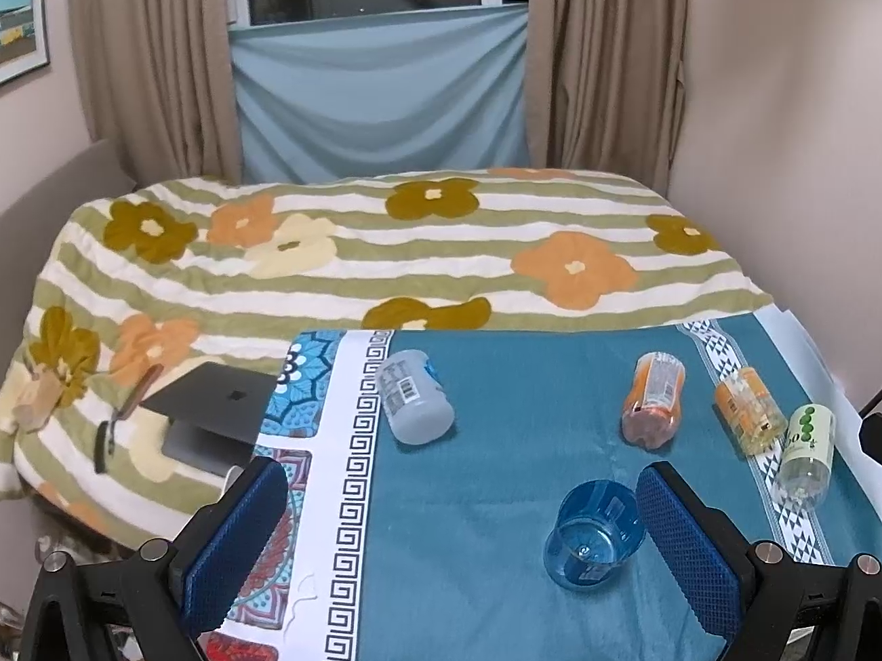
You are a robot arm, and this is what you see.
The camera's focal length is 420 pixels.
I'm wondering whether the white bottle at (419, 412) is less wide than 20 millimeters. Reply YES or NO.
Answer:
NO
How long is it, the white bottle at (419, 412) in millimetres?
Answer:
89
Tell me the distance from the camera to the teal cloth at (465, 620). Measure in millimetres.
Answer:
275
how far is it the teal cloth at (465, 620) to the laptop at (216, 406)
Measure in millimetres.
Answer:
503
